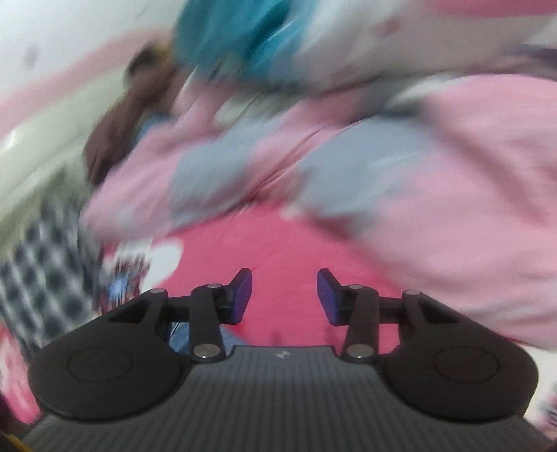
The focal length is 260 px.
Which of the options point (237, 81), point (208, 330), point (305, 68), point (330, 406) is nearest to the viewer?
point (330, 406)

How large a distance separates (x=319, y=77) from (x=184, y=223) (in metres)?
0.313

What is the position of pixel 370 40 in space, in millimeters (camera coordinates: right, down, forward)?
(105, -211, 247)

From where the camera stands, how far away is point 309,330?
0.214 m

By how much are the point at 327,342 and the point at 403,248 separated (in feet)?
0.346

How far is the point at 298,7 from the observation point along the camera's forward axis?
287 mm

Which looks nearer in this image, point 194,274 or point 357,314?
point 357,314

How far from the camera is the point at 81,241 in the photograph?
36.6 centimetres

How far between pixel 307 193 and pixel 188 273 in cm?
18.9

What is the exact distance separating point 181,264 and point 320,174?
224 millimetres

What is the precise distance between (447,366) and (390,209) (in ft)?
0.658

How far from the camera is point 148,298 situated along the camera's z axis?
0.084 meters

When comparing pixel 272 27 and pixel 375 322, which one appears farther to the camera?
pixel 272 27

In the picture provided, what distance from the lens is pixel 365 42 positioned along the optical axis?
9.95 inches

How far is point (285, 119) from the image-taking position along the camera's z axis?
39.4 centimetres

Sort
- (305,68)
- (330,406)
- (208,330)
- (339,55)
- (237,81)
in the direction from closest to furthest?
(330,406)
(208,330)
(339,55)
(305,68)
(237,81)

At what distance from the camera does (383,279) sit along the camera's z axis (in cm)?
22.8

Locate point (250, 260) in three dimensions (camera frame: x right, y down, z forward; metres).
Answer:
(-0.040, 0.054, 0.310)

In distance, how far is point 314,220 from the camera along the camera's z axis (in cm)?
33.0

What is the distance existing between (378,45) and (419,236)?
22.8 centimetres

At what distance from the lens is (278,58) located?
343 millimetres

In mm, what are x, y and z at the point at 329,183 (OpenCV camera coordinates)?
(52, -37, 287)

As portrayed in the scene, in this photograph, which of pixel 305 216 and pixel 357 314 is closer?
pixel 357 314
